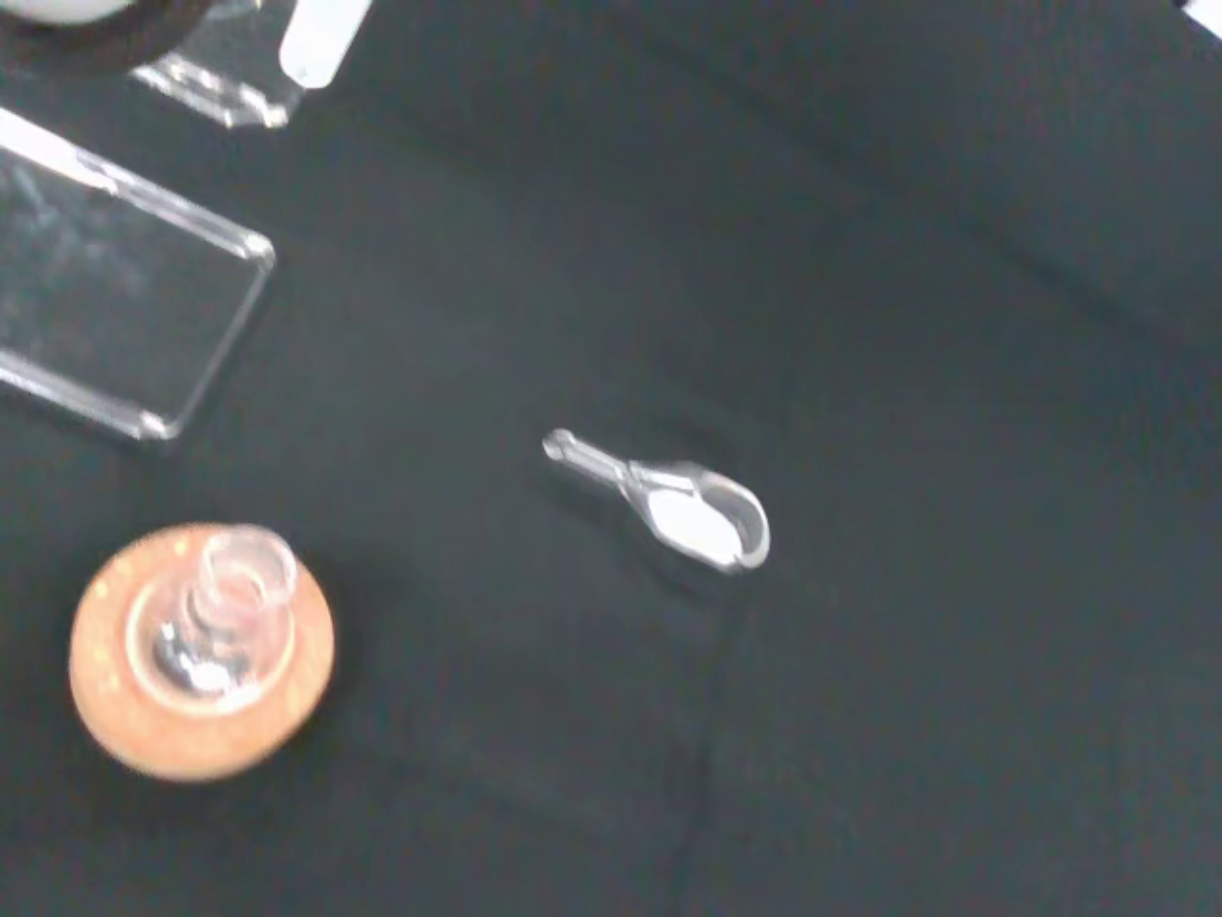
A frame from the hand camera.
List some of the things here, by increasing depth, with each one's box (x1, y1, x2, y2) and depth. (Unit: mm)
round cork ring: [69, 523, 334, 781], 358 mm
clear plastic tray: [0, 109, 275, 441], 439 mm
clear glass scoop: [542, 430, 769, 573], 507 mm
white powder: [647, 489, 743, 565], 507 mm

